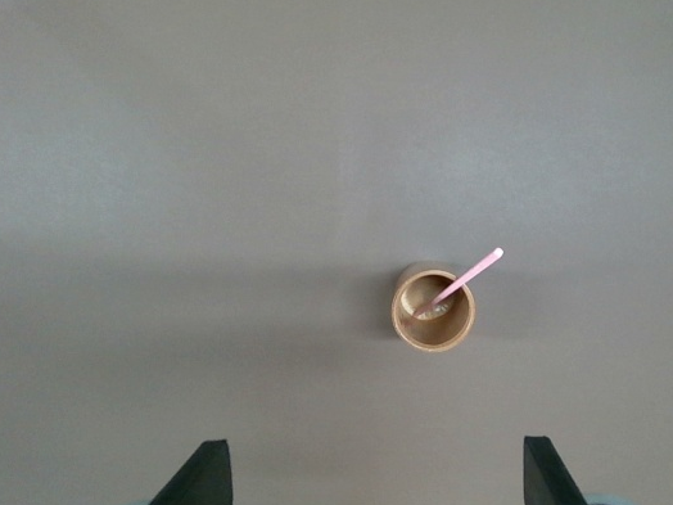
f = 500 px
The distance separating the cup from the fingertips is 40 cm.
